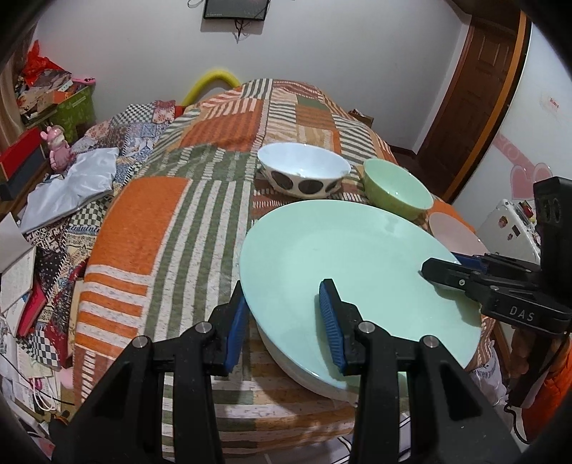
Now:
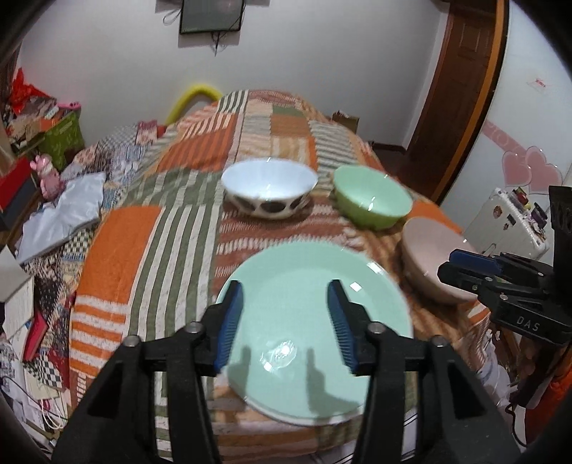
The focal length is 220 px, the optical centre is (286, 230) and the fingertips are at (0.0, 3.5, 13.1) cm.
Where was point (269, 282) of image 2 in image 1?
[302, 261]
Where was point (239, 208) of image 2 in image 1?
[273, 186]
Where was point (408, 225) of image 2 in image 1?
[431, 218]
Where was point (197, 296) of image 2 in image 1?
[233, 268]
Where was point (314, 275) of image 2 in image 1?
[349, 256]
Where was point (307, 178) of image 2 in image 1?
[341, 165]
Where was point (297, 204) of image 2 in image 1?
[332, 187]
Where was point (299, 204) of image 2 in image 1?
[333, 188]
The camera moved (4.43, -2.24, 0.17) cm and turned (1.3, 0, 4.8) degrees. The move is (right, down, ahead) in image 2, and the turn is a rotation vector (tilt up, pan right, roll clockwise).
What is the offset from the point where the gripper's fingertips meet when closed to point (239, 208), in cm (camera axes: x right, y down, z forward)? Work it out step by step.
Match in image 1: (273, 186)
Lens distortion: small
Corrected for the turn = (273, 186) rotated by (-1.3, 0, -4.8) degrees = (270, 192)
Parallax in x = 270 - 239 = 31 px
Pixels from centre = 270 - 286 = -16 px
Depth = (focal length * move right - pixels from centre * move ahead) / parallax = (220 * 4.43 - (-16) * 0.17) / 31 = (974.6 - (-2.72)) / 31 = 977.32 / 31 = 31.5 cm
Right of the camera: about -6.9 cm
Down from the camera: about -3.2 cm
From the fingertips = (right, down, depth) - fingertips = (-6.9, -3.2, 31.5) - (0.0, 3.5, 13.1) = (-6.9, -6.7, 18.4) cm
Would closing now pinch that exact spot? no
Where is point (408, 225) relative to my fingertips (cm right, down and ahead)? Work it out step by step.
Match in image 1: (431, 218)
Lens distortion: too large to triangulate
Depth: about 27.2 cm
Right of the camera: about 16.8 cm
Down from the camera: about -0.8 cm
From the fingertips = (right, down, depth) - fingertips = (16.8, -0.8, 27.2) - (0.0, 3.5, 13.1) = (16.8, -4.3, 14.1) cm
Would closing now pinch that exact spot? no
